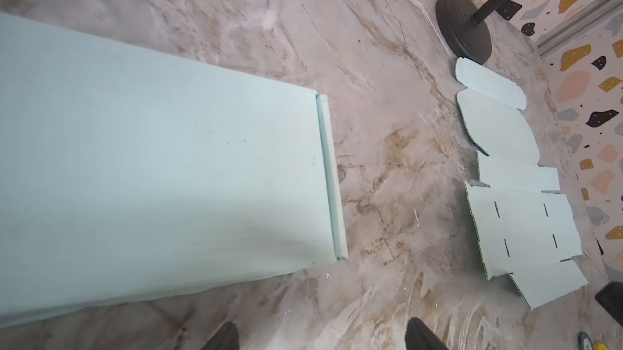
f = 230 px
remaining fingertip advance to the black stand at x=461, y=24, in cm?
I'd say 34.3 cm.
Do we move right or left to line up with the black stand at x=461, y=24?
I'd say right.
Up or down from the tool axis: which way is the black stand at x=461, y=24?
You'd move up.
